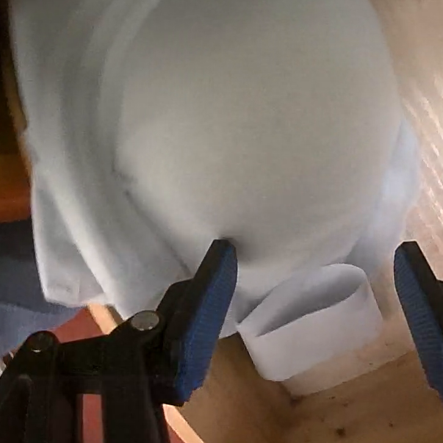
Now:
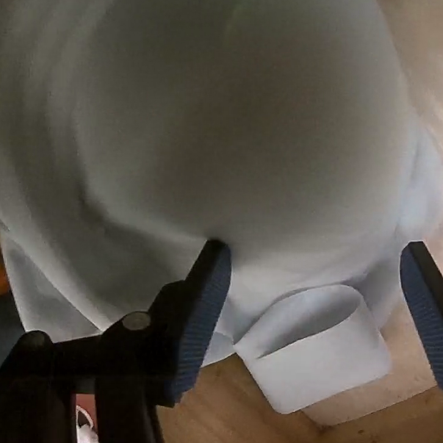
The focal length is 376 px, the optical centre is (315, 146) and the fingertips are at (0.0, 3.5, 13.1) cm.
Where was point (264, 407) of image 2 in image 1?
[252, 375]
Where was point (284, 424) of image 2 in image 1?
[265, 391]
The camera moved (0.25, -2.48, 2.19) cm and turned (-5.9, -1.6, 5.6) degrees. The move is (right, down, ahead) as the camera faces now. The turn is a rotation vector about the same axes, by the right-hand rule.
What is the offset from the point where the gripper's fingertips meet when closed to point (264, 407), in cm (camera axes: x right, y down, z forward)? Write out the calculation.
Match in image 1: (252, 375)
Lens distortion: too large to triangulate
Estimated depth ≈ 13.8 cm
Right of the camera ≈ -2.3 cm
Down from the camera ≈ 11.7 cm
From the fingertips = (right, down, depth) - fingertips = (-2.3, 11.7, 13.8) - (0.0, 3.5, 13.1) = (-2.3, 8.2, 0.7) cm
Is that point where the fingertips would close? no
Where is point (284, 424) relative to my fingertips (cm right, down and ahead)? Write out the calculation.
Match in image 1: (265, 391)
Lens distortion: too large to triangulate
Estimated depth ≈ 13.7 cm
Right of the camera ≈ -1.4 cm
Down from the camera ≈ 12.7 cm
From the fingertips = (right, down, depth) - fingertips = (-1.4, 12.7, 13.7) - (0.0, 3.5, 13.1) = (-1.4, 9.2, 0.6) cm
Is that point where the fingertips would close? no
